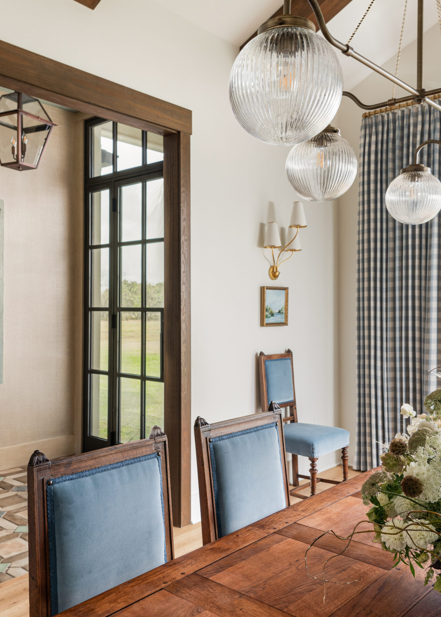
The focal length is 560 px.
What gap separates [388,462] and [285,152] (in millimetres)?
3289

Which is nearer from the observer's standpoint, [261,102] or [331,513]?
[261,102]

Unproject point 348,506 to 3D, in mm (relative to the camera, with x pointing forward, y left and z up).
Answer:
(1799, -405, -627)

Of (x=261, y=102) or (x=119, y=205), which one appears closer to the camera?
(x=261, y=102)

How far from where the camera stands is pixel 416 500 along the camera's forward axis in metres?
1.11

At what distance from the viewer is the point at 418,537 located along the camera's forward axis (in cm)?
111

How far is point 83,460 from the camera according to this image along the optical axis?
4.79ft

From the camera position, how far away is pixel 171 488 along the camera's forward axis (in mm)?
3357

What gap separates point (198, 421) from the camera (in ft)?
5.86

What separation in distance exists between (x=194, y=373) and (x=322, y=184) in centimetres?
183

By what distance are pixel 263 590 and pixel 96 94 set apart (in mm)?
2406

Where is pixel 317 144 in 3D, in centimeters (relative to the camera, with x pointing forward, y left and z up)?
(184, -32, 55)

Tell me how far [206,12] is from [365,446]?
131 inches

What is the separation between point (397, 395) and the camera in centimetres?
425

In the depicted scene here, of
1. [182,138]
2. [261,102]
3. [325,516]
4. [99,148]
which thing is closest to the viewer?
[261,102]

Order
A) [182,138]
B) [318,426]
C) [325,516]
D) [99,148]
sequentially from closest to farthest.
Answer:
[325,516]
[182,138]
[318,426]
[99,148]

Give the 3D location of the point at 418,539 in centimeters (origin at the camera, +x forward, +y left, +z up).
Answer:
(111, -39, -45)

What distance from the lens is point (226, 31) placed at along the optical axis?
351 cm

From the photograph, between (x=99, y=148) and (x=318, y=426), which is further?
(x=99, y=148)

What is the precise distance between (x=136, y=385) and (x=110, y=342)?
54cm

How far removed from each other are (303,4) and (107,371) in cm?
303

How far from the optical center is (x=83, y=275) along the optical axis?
16.0 feet

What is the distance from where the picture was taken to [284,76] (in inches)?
43.2
